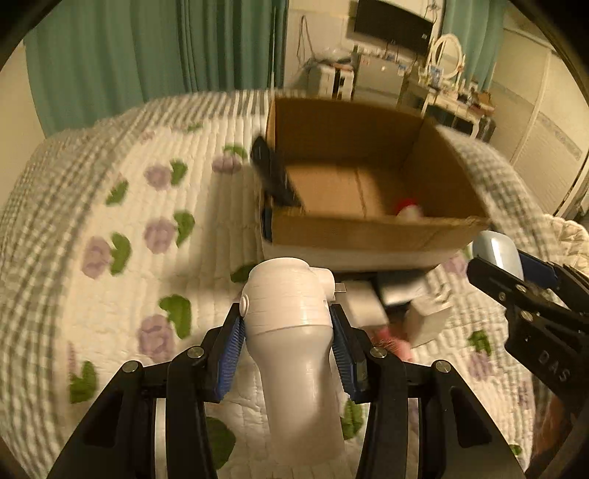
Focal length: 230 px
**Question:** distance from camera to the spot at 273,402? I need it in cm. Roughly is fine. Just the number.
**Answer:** 8

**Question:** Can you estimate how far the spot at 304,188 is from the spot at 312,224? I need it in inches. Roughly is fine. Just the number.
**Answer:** 6

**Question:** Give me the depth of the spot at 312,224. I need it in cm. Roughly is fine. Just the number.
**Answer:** 15

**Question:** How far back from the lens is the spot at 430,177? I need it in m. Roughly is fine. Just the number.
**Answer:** 0.25

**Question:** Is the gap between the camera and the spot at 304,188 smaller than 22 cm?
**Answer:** no

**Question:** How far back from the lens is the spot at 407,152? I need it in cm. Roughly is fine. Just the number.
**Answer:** 29

